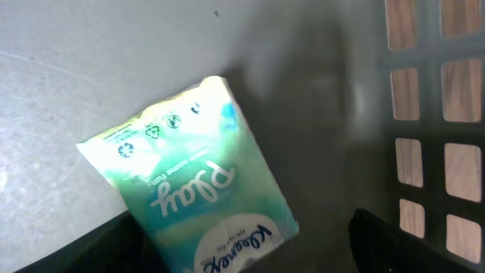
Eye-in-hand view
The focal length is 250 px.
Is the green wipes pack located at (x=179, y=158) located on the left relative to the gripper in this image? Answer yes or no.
Yes

